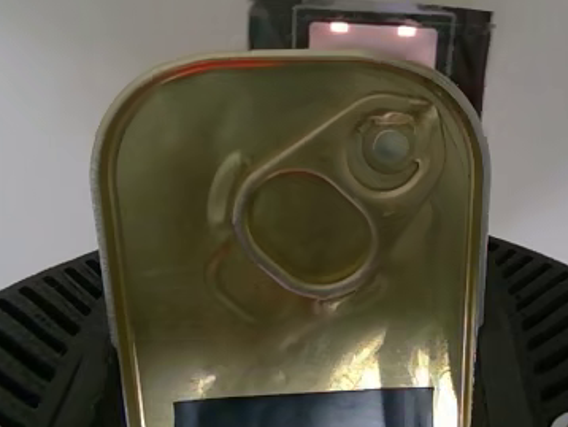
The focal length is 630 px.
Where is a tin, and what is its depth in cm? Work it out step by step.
Location: (300, 346)
Endpoints: (110, 323), (475, 323)
Span in the image = 475 - 110 = 365 px
Actual span: about 5.2 cm
Depth = focal length * actual span / span in the image = 630 * 5.2 / 365 = 9.0 cm
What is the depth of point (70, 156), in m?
0.197
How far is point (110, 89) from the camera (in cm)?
19.0
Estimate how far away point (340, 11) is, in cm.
17.7
